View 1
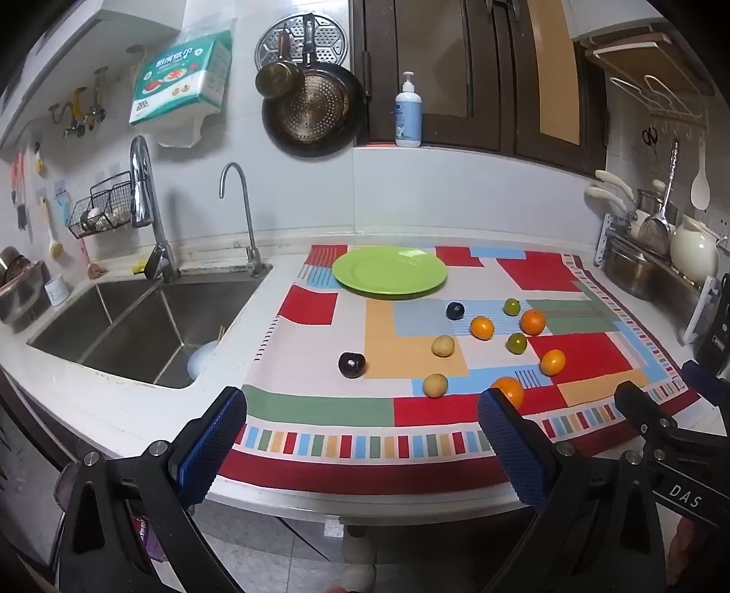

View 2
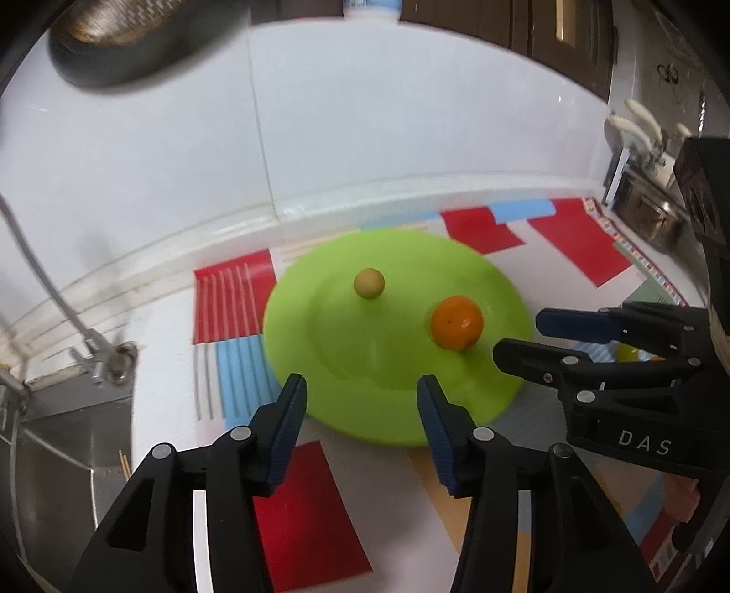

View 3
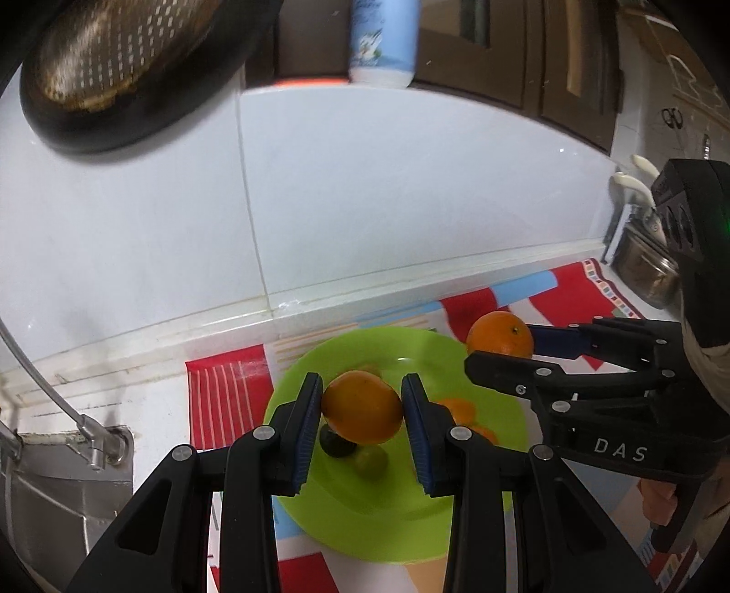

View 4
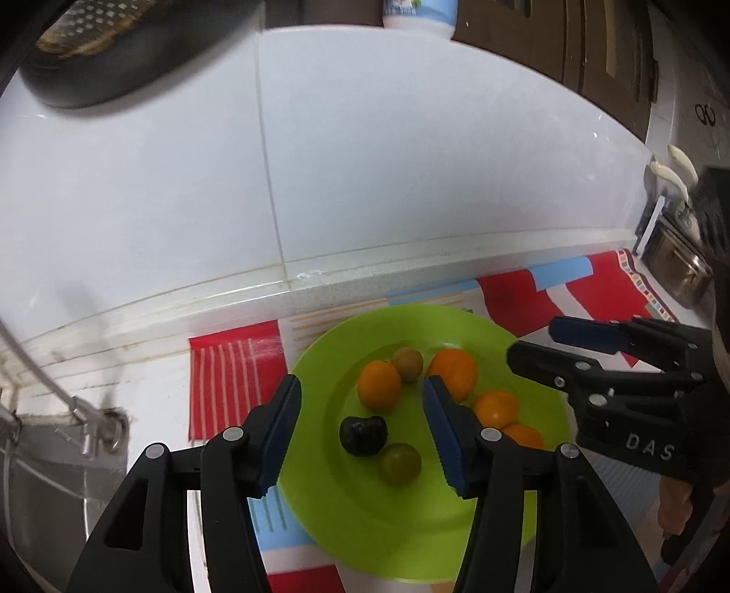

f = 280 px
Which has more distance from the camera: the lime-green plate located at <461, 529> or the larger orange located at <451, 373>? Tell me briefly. the larger orange
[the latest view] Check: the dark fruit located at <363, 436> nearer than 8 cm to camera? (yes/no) no
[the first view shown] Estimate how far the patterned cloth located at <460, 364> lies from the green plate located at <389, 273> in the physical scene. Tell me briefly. ~26.1 cm
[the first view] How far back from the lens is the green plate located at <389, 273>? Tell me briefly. Somewhere near 53.6 cm.
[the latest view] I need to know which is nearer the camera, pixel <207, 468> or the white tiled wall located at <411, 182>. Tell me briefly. Pixel <207, 468> is the nearer one.
